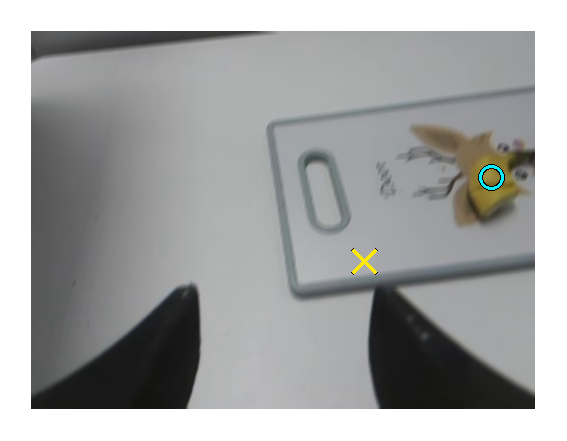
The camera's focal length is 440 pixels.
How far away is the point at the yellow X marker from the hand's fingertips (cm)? Approx. 28.4 centimetres.
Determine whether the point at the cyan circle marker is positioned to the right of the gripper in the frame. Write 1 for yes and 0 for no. 1
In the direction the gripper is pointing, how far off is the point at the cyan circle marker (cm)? Approx. 28.5 centimetres.
